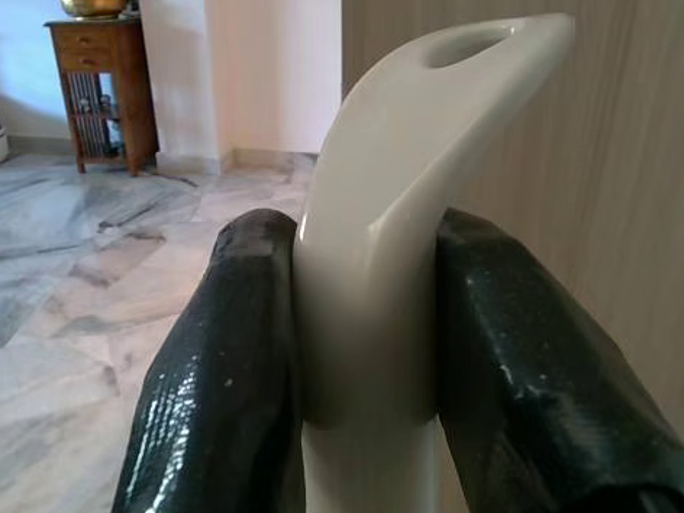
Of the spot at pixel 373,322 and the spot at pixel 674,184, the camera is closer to the spot at pixel 373,322.
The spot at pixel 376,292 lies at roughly three inches from the camera.
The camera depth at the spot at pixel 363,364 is three inches.
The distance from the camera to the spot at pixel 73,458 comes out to forty-three inches.
